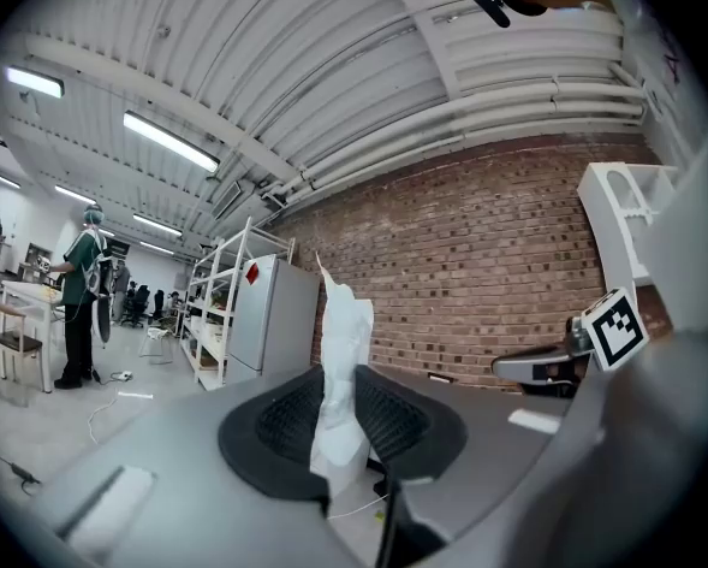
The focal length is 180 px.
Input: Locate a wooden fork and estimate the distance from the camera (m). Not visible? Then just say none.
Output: none
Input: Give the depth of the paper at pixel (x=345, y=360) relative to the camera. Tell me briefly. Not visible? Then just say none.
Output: The paper at pixel (x=345, y=360) is at a depth of 0.10 m.
